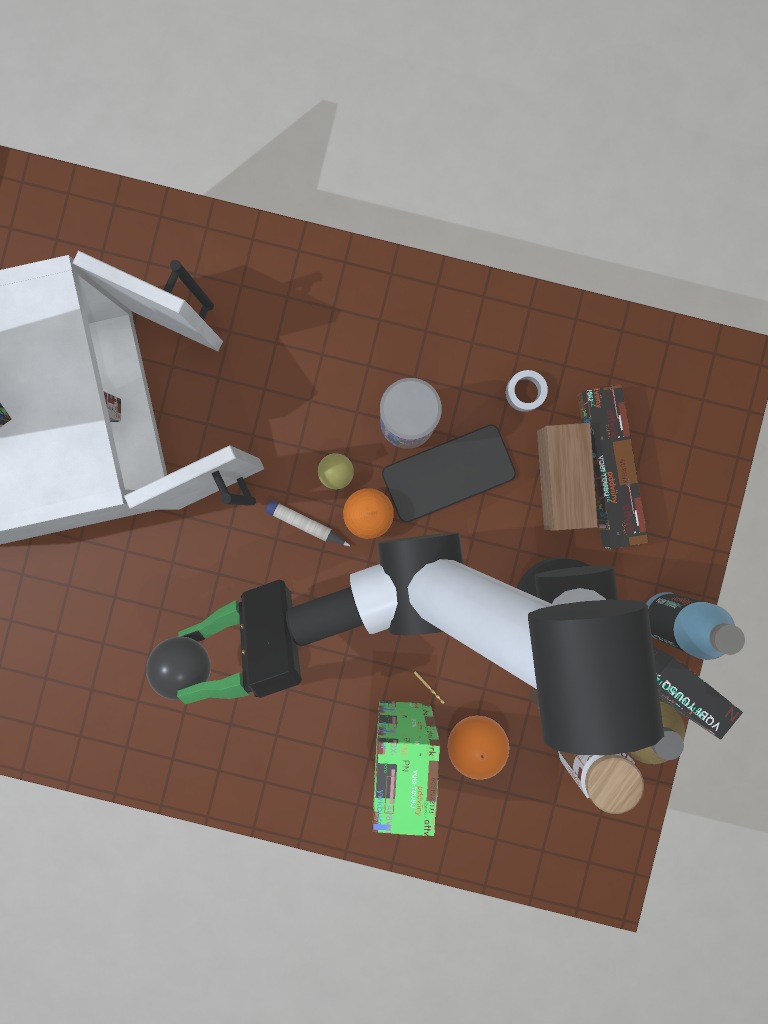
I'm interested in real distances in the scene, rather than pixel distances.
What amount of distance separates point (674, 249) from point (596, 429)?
84.9cm

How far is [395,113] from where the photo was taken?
1.54m

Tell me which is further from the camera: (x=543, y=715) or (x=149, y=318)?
(x=149, y=318)

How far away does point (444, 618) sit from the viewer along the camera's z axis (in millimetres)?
693

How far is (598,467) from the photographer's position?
892mm

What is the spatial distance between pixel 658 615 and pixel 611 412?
0.791 ft

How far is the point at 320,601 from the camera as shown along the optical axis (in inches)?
31.12

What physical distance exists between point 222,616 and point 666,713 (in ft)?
1.60

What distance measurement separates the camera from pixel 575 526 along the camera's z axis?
2.869 ft

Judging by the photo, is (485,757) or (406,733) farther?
(485,757)

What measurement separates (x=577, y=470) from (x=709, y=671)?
0.87 meters

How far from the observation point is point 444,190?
1538 millimetres

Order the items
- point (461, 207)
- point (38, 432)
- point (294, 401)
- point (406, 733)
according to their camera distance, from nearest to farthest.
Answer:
point (38, 432)
point (406, 733)
point (294, 401)
point (461, 207)

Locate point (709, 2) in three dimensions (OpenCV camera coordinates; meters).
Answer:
(0.657, -1.029, 1.539)

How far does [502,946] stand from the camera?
5.032 ft

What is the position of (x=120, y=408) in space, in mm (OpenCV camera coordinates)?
(-316, -124, 914)

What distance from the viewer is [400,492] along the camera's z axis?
923mm
